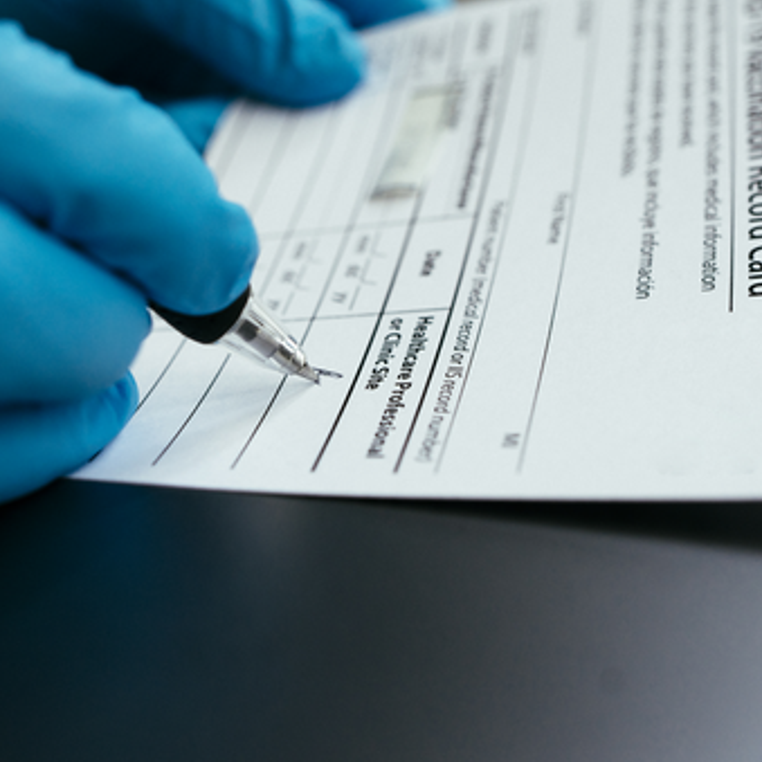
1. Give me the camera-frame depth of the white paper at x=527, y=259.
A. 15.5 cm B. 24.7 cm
A.
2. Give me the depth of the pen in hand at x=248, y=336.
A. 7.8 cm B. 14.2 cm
B.
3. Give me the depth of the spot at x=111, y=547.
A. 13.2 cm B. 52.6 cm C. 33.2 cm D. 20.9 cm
A.
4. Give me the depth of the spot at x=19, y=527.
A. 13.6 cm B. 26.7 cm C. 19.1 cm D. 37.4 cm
A.
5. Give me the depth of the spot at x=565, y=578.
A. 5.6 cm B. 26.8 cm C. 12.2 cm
C.
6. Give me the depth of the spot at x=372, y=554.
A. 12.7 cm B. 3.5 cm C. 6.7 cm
A.
